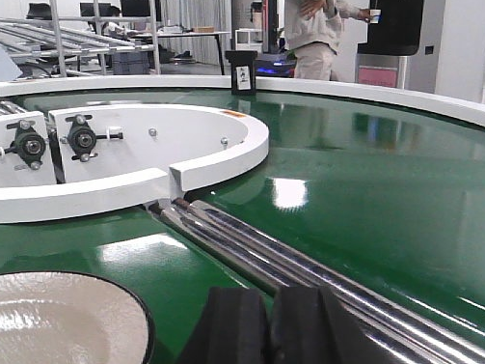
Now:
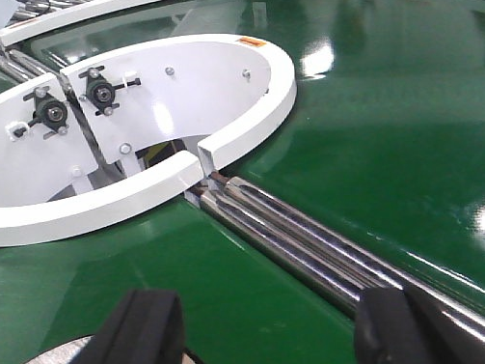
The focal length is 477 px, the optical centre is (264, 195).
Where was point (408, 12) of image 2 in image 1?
[374, 118]
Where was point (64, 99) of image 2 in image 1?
[45, 137]
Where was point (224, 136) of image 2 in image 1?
[195, 163]
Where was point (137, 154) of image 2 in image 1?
hidden
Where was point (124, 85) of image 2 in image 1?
[107, 137]
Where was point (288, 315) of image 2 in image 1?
hidden
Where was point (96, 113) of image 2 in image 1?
[73, 157]
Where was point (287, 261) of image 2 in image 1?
[238, 262]
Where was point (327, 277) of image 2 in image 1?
[274, 277]
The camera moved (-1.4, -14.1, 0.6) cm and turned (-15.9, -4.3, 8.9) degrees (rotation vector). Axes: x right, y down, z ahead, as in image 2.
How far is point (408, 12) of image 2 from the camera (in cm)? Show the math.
Same point in image 1: (374, 118)
Lens distortion: small
With the camera's turn undone = (374, 118) rotated by (15.9, 4.3, -8.9) degrees = (399, -53)
Shift in y = -53 − 12 = -65 px
Pixels from centre = -53 − 195 = -248 px
Depth = (focal length × move down − pixels from centre × move ahead) / shift = (477 × (-14.1) − (-248) × 0.6) / (-65) = (-6725.7 − (-148.8)) / (-65) = -6576.9 / (-65) = 101.2 cm
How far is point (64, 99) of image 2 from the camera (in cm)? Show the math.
Same point in image 1: (45, 137)
Lens distortion: small
With the camera's turn undone = (45, 137) rotated by (15.9, 4.3, -8.9) degrees = (58, 33)
Shift in y = 33 − 99 = -66 px
Pixels from centre = 33 − 195 = -162 px
Depth = (focal length × move down − pixels from centre × move ahead) / shift = (477 × (-14.1) − (-162) × 0.6) / (-66) = (-6725.7 − (-97.2)) / (-66) = -6628.5 / (-66) = 100.4 cm
